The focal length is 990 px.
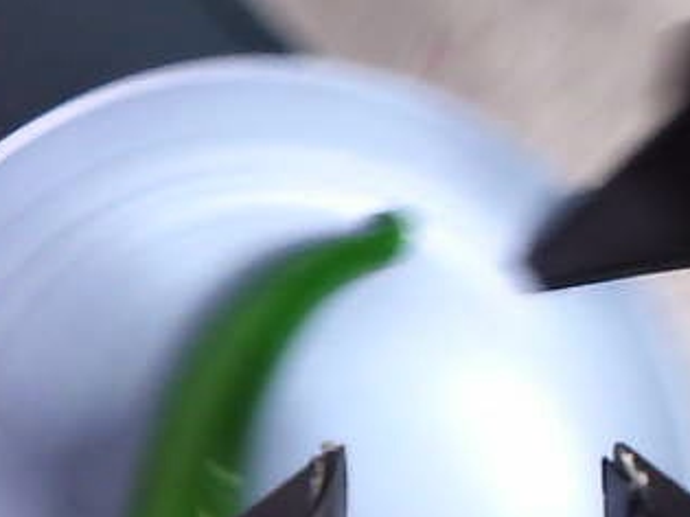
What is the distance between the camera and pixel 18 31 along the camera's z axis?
38.6 centimetres

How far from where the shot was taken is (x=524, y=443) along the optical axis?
0.952 ft

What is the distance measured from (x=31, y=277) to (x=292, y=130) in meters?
0.07

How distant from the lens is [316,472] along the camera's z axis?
12.2 cm

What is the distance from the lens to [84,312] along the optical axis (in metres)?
0.26

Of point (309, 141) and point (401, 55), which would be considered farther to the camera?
point (401, 55)

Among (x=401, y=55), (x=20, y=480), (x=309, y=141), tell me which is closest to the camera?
(x=20, y=480)

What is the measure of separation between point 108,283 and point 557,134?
266 millimetres

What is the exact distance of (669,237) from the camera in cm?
22.6

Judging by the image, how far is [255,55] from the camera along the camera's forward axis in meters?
0.42

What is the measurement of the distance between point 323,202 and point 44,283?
0.243 feet

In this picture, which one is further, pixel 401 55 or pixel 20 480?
pixel 401 55

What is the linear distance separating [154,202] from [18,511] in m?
0.08

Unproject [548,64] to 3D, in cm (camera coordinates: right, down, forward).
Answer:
(10.1, -9.7, 48.7)

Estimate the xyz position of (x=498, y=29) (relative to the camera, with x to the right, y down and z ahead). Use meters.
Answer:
(0.075, -0.113, 0.486)

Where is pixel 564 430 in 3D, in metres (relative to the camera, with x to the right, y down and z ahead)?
(0.066, 0.052, 0.293)

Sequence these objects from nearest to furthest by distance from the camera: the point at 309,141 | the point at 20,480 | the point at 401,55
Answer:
the point at 20,480, the point at 309,141, the point at 401,55

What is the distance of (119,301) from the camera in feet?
0.87

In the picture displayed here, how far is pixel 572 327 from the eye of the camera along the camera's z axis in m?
0.29

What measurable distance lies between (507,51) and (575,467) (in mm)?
251

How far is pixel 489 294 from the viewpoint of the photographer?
29.7 centimetres
